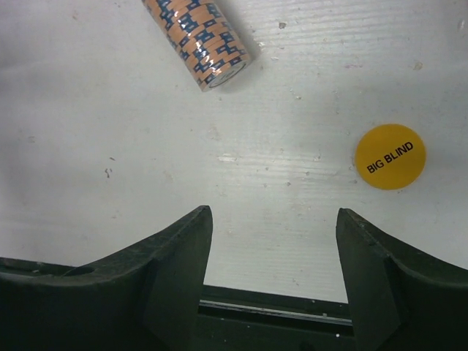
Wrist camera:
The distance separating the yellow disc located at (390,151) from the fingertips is 12cm.
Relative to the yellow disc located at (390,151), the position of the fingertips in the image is lower.
